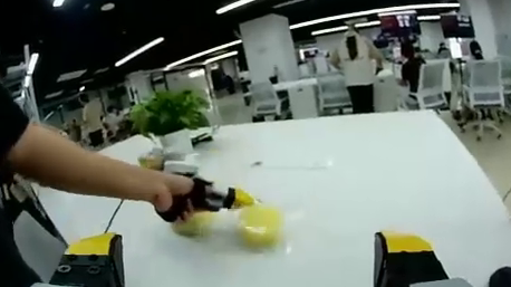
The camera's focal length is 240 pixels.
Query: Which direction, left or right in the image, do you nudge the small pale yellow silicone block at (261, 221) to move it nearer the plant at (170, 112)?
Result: left
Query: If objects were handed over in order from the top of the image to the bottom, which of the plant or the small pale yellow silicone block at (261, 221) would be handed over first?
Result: the plant
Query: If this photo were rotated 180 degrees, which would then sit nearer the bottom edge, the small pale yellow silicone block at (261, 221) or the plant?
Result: the plant
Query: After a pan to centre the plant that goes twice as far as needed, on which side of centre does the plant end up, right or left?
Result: right
